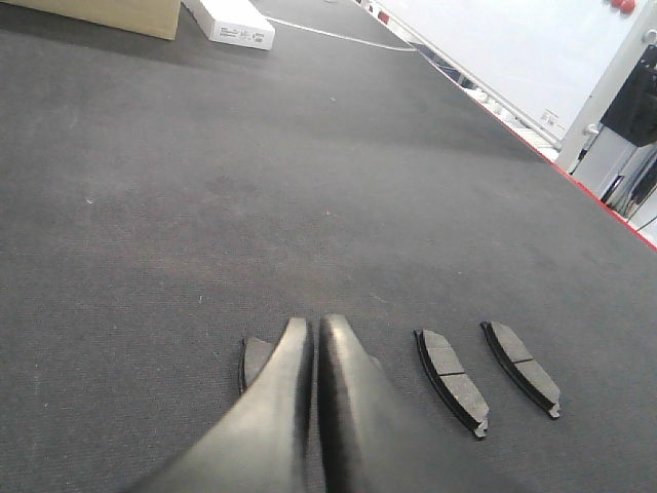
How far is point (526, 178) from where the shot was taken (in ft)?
3.221

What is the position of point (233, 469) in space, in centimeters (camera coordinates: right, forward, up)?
(-1.1, 6.9, -3.3)

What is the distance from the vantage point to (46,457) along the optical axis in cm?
32.0

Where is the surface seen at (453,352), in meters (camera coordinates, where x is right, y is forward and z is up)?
(0.134, 0.495, -0.125)

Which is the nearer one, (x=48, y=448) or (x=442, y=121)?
(x=48, y=448)

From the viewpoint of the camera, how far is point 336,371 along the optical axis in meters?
0.098

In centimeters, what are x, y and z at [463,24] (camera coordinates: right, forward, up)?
(42.6, 146.7, 57.7)

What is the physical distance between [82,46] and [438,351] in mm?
739

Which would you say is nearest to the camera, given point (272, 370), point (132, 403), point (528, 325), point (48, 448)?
point (272, 370)

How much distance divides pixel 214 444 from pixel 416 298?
507 millimetres

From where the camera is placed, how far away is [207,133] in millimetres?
728

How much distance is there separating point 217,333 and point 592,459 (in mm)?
354

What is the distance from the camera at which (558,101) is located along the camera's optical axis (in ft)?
3.760

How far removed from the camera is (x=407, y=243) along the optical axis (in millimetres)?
651

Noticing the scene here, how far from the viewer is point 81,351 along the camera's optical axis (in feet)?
1.268

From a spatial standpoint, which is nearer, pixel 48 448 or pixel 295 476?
pixel 295 476

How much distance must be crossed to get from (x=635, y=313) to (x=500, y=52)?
2.810 ft

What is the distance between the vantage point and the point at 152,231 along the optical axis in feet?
1.707

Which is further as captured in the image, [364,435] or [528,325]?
[528,325]

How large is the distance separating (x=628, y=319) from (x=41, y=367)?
0.680 metres

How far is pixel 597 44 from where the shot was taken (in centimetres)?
107.2

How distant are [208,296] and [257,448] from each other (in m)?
0.409

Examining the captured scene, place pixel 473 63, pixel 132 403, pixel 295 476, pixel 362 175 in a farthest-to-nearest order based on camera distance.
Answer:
pixel 473 63, pixel 362 175, pixel 132 403, pixel 295 476
